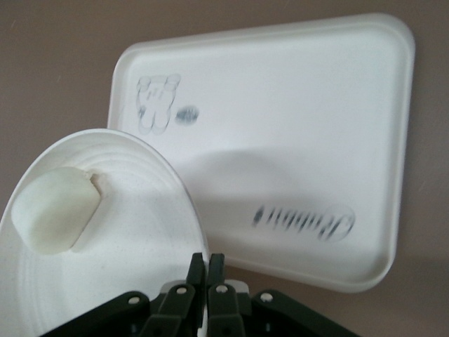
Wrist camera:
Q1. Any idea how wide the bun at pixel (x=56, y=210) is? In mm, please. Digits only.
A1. 47

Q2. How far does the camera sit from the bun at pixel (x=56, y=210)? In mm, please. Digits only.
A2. 184

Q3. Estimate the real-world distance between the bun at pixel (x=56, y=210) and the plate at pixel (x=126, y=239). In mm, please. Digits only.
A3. 51

